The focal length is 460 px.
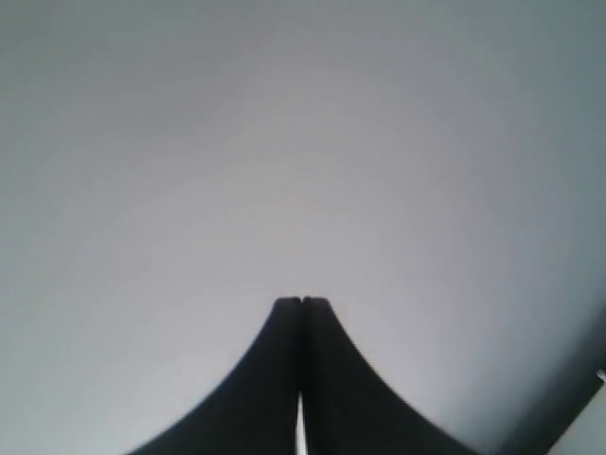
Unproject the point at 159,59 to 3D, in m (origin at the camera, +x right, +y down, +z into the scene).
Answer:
(-0.189, -0.196, 0.625)

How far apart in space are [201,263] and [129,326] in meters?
0.169

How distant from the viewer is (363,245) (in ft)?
3.160

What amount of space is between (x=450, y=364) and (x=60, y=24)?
4.205ft

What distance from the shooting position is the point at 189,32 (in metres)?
0.624

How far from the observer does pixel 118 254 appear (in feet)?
2.457

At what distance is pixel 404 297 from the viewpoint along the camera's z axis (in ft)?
3.648

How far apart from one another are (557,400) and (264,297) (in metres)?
1.611

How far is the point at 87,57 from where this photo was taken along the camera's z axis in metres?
0.589

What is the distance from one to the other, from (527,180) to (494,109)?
0.823ft

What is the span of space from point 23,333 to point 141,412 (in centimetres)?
32.0

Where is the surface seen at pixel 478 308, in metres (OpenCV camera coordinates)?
(0.485, 0.279, 1.281)

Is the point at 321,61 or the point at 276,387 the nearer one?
the point at 276,387

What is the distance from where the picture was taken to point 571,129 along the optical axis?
105.2 cm

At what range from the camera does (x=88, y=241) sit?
0.716 m

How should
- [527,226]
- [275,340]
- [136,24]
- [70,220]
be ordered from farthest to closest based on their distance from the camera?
[527,226] → [70,220] → [136,24] → [275,340]

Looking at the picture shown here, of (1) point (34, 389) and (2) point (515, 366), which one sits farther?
(2) point (515, 366)

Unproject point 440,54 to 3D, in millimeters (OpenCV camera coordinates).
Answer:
(239, -259, 802)

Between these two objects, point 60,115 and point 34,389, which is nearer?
point 60,115

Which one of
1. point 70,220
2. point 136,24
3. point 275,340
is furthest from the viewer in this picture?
point 70,220

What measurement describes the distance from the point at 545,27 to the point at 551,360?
50.90 inches

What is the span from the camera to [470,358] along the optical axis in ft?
4.613

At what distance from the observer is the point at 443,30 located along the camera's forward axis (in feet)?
2.561
